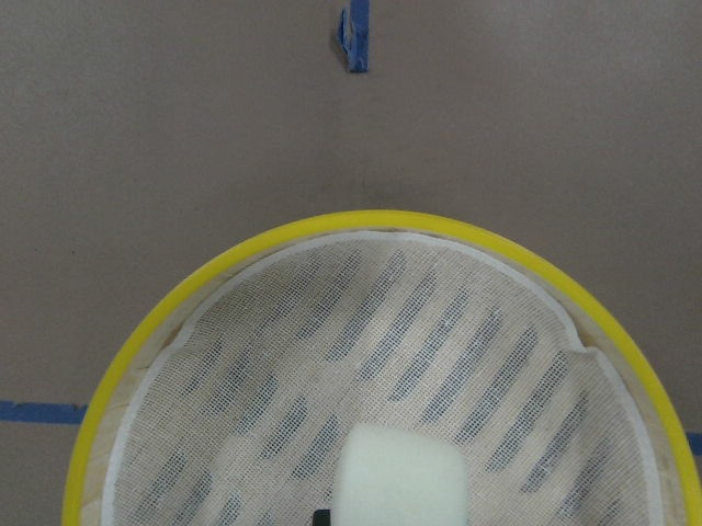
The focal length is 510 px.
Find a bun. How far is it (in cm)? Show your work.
Position in the image: (402, 478)
Opposite edges: (336, 475), (466, 475)
Apparent span = 466 - 336 = 130 px
Real span: about 3.2 cm
Distance = focal length * real span / apparent span = 510 * 3.2 / 130 = 12.6 cm
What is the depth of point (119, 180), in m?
0.260
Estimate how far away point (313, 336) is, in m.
0.217
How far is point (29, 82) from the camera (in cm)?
27.1
